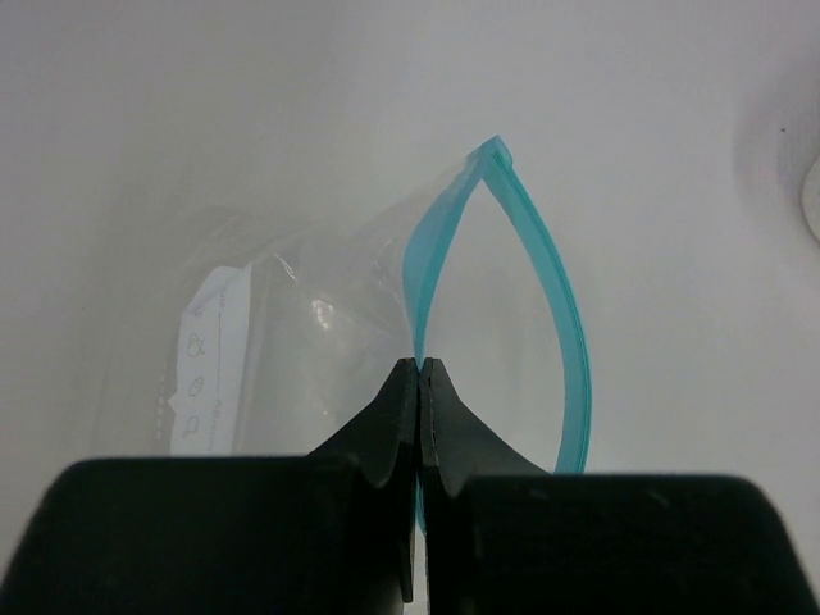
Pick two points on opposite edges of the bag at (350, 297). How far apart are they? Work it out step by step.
Actual span ~ 31.2 cm
Endpoints: (132, 289), (575, 306)
Apparent span = sqrt((575 - 132)**2 + (306 - 289)**2) = 443 px
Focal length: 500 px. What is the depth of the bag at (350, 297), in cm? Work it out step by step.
Distance = focal length * actual span / apparent span = 500 * 31.2 / 443 = 35.2 cm
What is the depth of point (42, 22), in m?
0.384
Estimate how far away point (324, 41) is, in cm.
40.1
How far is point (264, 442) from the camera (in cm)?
32.1
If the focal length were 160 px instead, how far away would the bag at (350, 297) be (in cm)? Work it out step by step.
Distance = focal length * actual span / apparent span = 160 * 31.2 / 443 = 11.3 cm
